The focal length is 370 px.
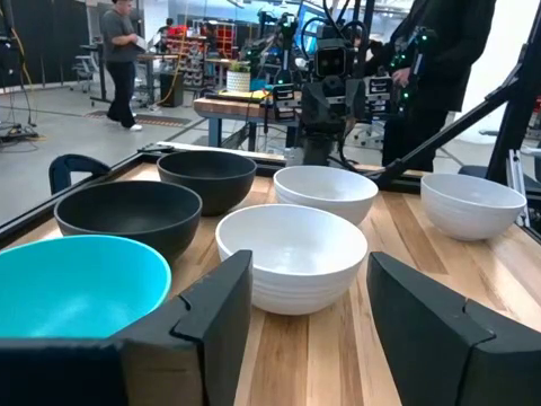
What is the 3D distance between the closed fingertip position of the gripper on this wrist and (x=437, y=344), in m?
0.05

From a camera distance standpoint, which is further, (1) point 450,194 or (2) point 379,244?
(1) point 450,194

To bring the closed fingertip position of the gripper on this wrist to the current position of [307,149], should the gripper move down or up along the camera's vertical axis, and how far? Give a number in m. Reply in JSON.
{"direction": "up", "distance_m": 0.131}

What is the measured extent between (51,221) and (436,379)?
1.833ft

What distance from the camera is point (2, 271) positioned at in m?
0.29

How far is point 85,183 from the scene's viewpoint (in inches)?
24.15

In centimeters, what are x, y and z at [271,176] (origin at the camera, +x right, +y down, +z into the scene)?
(0.2, -5.6, 77.6)

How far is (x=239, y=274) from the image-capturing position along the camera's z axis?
8.8cm

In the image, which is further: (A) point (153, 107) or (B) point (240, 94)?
(A) point (153, 107)

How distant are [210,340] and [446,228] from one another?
1.835 ft

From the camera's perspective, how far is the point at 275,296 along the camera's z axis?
0.32 meters

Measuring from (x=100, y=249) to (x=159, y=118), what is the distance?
17.057ft

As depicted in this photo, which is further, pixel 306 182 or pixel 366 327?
pixel 306 182

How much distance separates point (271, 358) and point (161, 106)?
19.414 feet

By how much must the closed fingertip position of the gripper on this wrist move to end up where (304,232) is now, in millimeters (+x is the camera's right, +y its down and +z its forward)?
(28, 16, 334)

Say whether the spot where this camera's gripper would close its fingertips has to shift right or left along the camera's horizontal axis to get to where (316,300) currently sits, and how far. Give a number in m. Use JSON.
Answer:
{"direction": "right", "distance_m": 0.027}

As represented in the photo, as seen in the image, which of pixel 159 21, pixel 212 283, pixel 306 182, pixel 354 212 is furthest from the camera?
pixel 159 21

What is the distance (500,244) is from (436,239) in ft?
0.34

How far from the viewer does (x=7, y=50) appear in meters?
3.77

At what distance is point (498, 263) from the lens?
0.50 m

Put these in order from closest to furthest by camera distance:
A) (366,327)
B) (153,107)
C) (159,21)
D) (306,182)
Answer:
(366,327) → (306,182) → (159,21) → (153,107)

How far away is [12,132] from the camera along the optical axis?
12.785ft

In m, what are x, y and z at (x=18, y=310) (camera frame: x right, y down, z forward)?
(-0.202, 0.087, 0.297)

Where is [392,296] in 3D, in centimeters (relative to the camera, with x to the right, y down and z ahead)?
(2.9, 2.2, 8.5)

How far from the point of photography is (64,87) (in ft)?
19.06

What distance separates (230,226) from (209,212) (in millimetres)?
161

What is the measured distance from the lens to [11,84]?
15.462 ft
